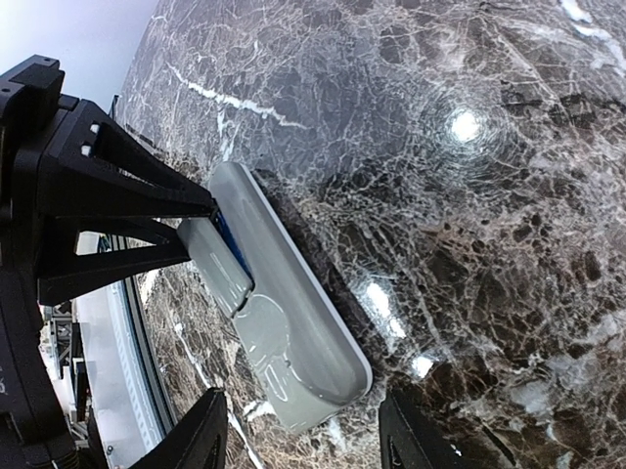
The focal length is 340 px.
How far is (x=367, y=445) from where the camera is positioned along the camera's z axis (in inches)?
4.35

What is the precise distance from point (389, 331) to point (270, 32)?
0.178m

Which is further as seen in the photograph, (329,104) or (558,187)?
(329,104)

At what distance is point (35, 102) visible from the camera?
0.087 metres

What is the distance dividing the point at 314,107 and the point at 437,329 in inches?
4.22

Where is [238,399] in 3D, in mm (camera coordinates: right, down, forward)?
(-37, 93, 173)

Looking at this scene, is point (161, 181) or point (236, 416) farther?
point (236, 416)

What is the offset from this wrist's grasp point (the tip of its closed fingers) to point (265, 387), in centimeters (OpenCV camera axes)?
(-1.6, 0.8, 3.0)

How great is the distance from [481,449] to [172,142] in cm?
29.9

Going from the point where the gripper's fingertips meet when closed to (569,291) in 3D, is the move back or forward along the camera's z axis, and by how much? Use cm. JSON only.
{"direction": "back", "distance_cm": 2.4}

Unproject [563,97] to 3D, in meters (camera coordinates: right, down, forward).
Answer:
(0.075, -0.040, 0.071)

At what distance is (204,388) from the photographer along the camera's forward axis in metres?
0.202

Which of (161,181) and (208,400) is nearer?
(208,400)

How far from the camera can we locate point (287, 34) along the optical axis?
0.547 feet

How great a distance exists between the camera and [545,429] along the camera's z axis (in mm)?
67

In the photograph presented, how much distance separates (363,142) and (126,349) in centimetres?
35.4

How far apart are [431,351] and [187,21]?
382 millimetres

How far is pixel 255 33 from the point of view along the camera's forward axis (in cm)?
19.1

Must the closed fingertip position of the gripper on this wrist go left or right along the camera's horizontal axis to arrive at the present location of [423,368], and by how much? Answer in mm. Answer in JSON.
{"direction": "right", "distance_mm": 39}

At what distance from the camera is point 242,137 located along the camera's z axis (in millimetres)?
189

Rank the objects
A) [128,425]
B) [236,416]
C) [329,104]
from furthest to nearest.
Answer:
[128,425] → [236,416] → [329,104]

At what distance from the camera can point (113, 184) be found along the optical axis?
102 millimetres

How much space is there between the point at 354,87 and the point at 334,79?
1.4cm

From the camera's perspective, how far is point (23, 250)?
88 mm

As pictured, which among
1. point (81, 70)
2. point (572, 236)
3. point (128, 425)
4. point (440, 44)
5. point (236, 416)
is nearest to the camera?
point (572, 236)

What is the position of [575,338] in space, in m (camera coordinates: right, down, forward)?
(0.073, 0.028, 0.066)

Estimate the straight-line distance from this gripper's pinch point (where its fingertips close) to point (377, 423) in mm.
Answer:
36
